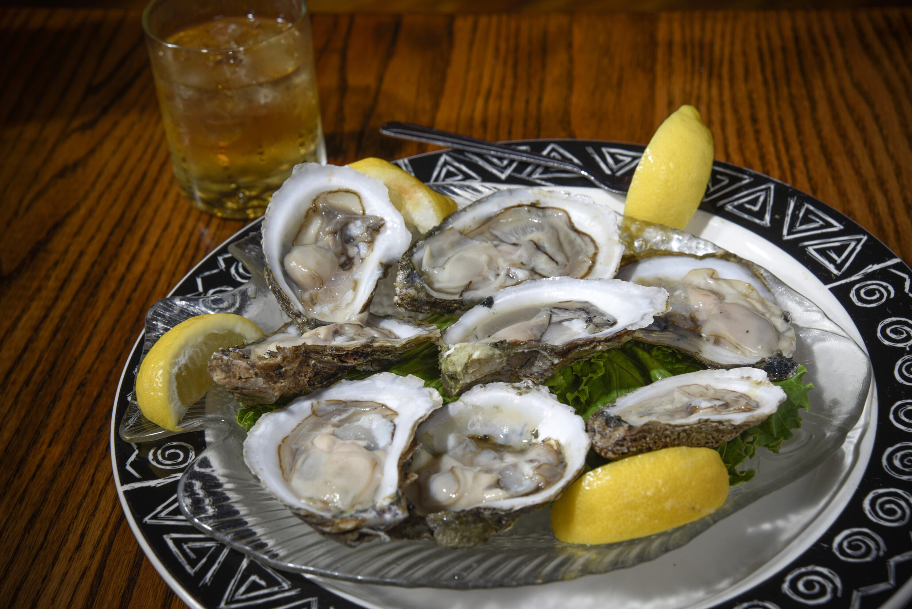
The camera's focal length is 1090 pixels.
The camera is separated from the point at (8, 199) by 60.9 cm.
The distance from the camera to the point at (90, 47) minus the distance to the silver utensil at (495, 150) comes out to 15.8 cm.
The point at (7, 458) is at a depth of 46.6 cm.
